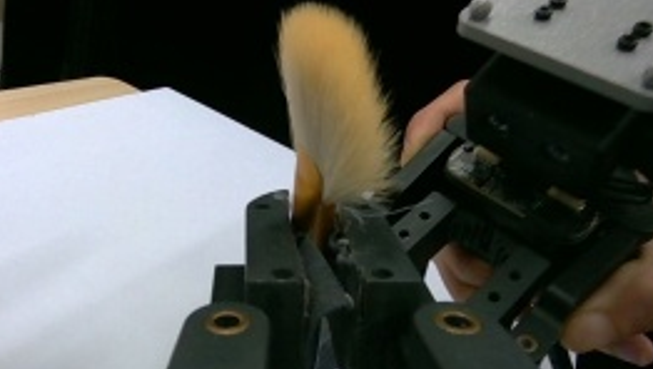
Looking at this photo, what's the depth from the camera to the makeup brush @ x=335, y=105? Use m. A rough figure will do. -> ~0.09 m
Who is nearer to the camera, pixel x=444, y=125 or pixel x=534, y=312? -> pixel x=534, y=312
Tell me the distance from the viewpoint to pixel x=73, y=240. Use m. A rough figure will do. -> ~0.35 m
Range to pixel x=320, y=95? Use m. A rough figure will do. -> ~0.09 m
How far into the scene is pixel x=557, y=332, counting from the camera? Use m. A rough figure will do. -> ~0.15 m
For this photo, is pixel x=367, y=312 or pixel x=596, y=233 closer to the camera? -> pixel x=367, y=312
